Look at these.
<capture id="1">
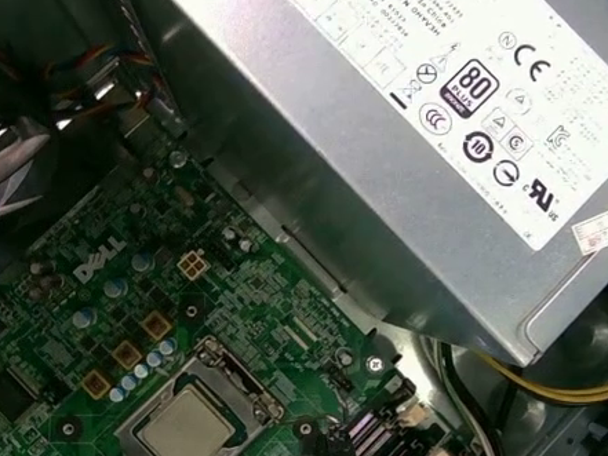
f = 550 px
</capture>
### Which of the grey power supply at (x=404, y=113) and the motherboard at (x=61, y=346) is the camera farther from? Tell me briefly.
The motherboard, by depth.

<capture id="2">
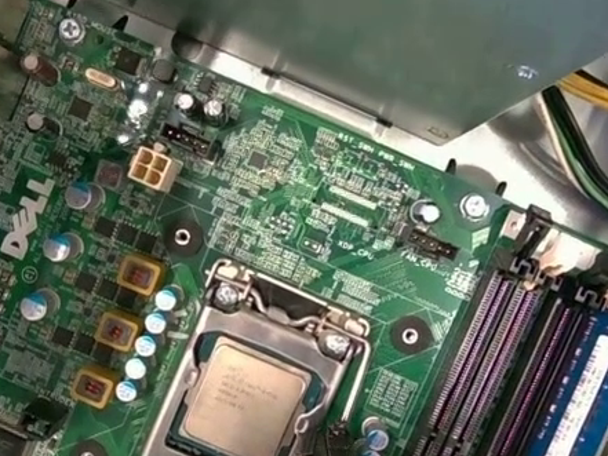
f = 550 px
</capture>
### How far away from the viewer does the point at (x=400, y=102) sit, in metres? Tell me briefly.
Maybe 0.15 m.

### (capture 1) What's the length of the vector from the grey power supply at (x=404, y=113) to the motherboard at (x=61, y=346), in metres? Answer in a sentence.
It comes to 0.20 m.

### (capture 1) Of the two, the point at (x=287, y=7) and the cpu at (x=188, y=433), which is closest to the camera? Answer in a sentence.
The point at (x=287, y=7) is nearer.

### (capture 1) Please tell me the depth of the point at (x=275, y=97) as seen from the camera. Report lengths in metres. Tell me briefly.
Roughly 0.12 m.

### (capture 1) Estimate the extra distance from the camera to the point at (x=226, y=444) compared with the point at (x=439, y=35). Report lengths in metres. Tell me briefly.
Close to 0.12 m.

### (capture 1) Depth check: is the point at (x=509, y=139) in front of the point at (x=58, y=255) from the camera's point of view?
yes

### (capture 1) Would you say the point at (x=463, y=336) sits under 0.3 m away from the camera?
yes

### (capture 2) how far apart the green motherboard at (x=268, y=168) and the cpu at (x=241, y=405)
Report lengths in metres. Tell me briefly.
Close to 0.07 m.

